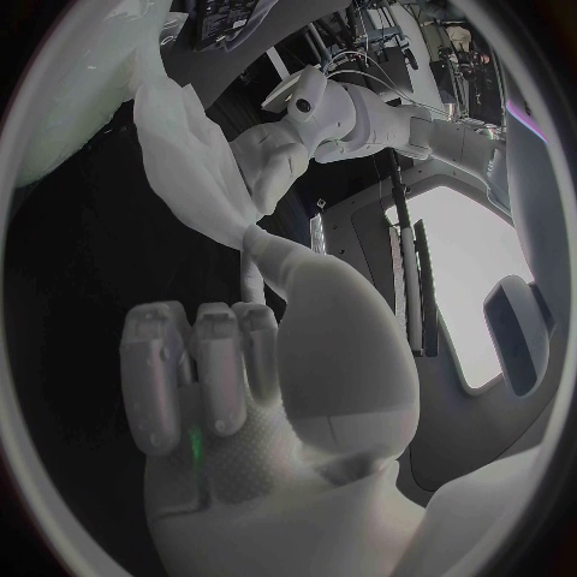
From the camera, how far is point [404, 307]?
Approx. 0.43m

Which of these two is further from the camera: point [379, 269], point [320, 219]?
Point [320, 219]

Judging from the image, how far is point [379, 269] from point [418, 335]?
Approx. 1.33m

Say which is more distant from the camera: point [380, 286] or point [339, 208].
Point [339, 208]

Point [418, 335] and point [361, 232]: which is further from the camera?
Point [361, 232]

